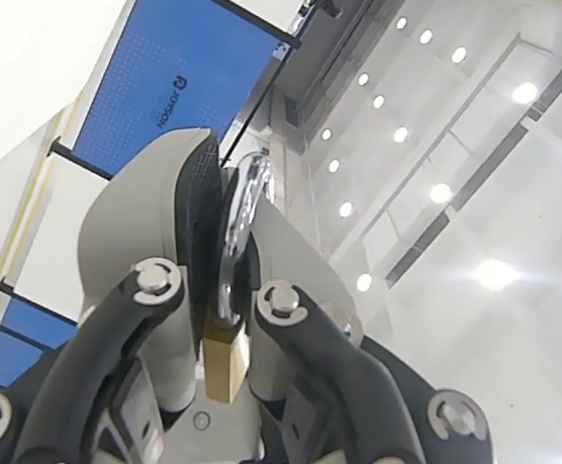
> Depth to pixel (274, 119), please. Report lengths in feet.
39.9 ft
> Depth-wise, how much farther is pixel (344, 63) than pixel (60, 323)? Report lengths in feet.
26.6 ft
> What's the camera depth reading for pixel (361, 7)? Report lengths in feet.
39.2 ft
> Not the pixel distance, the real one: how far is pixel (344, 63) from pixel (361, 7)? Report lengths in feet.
4.7 ft
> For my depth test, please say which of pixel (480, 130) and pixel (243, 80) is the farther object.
pixel (480, 130)
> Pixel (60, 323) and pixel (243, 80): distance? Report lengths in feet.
8.7 ft
